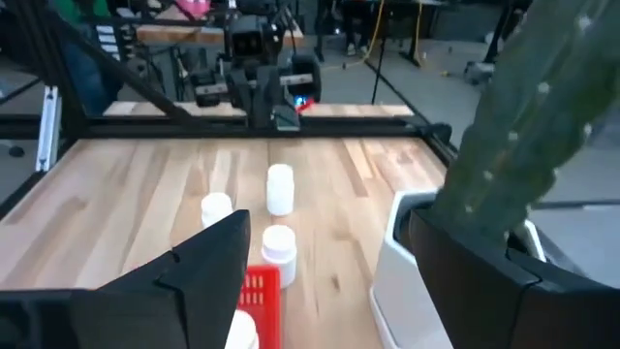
Distance from the fingertips to the cactus at <529, 107>: 0.15 m.
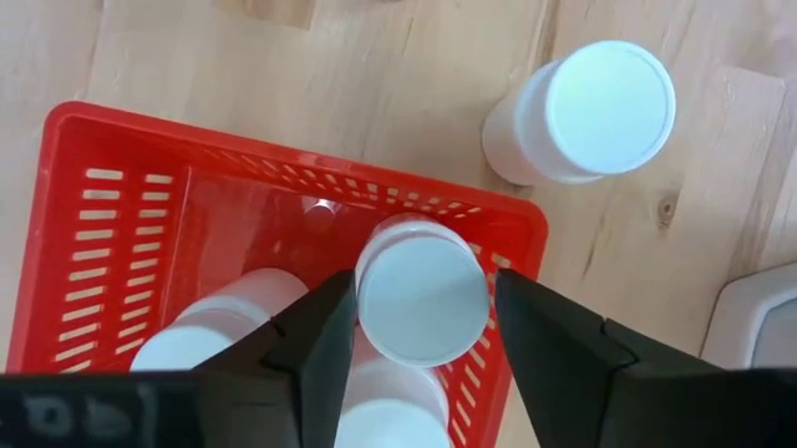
Distance from the fingertips to the red basket at <113, 200>: 0.12 m.
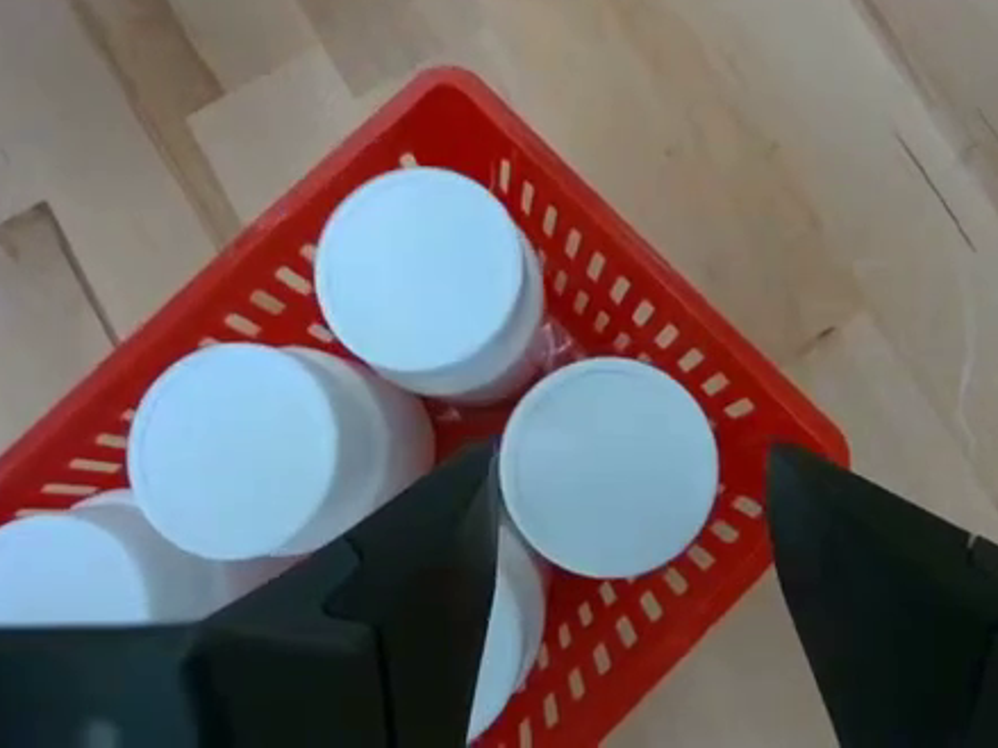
Distance from the fingertips to the bottle: 0.01 m.
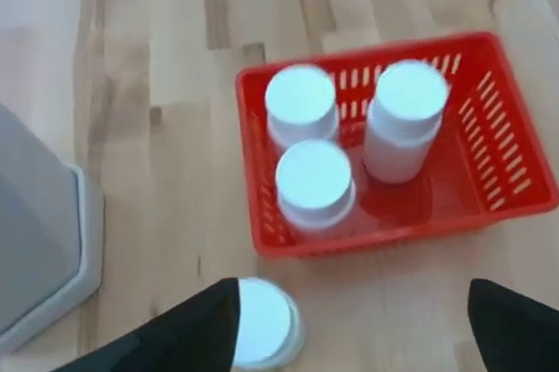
Distance from the fingertips to the red basket at <515, 161>: 0.16 m.
